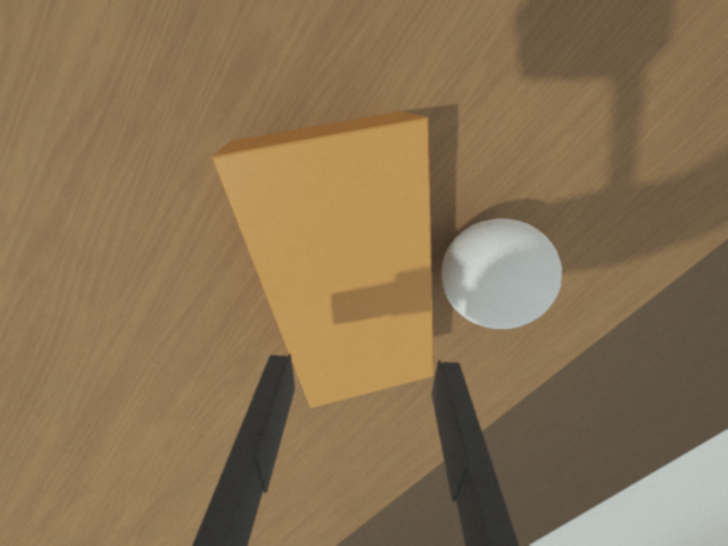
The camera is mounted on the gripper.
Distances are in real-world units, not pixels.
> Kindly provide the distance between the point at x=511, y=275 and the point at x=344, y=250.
8.6 centimeters
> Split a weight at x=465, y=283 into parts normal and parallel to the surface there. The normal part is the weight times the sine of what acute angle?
26°
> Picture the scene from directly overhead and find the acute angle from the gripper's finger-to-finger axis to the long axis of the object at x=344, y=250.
81°
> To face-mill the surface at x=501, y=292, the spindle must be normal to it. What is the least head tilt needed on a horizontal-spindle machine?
56°
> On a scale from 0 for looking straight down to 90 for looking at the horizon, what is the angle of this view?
33°
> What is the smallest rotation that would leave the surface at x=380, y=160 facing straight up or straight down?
0°
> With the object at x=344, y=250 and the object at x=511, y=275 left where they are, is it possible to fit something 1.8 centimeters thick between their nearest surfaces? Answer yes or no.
no
